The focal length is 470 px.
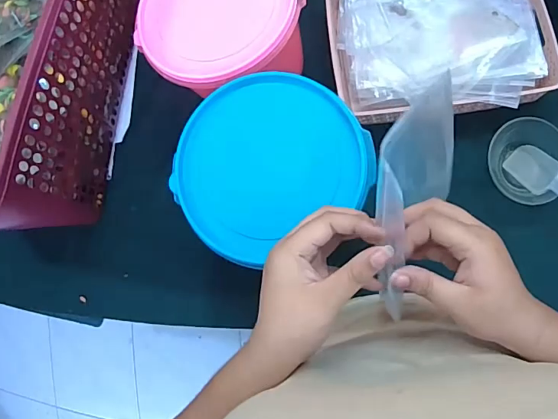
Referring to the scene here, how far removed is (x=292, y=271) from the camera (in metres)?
0.33

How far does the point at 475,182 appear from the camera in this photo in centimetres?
71.4

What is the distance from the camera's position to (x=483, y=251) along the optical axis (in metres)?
0.30

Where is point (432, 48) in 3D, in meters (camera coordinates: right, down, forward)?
(0.213, -0.225, 0.604)

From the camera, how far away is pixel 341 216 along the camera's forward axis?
32.9 centimetres

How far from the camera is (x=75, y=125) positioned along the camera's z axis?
1.958 ft

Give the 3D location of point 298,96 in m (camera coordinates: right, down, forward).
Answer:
(0.020, -0.120, 0.491)

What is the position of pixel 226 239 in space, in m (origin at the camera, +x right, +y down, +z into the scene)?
(-0.055, 0.032, 0.494)

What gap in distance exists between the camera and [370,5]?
61.7cm

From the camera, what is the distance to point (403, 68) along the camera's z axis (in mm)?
599

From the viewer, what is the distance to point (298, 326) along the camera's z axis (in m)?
0.32

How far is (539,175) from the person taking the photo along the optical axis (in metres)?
0.60
